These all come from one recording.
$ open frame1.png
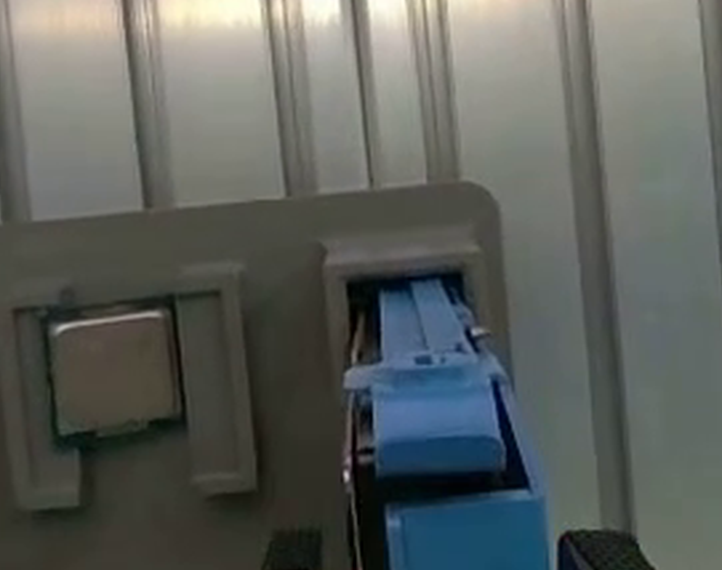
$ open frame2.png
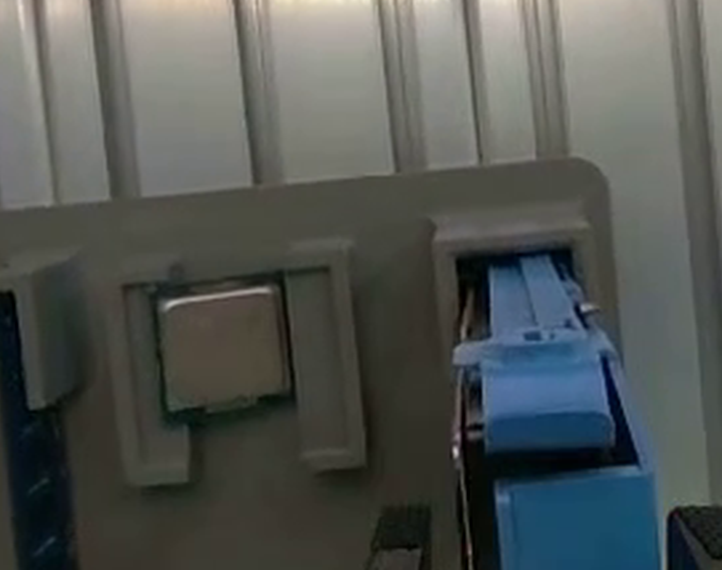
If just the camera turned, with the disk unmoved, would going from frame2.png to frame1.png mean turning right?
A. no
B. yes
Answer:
B. yes
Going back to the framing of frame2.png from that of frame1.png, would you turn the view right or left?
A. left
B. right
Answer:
A. left
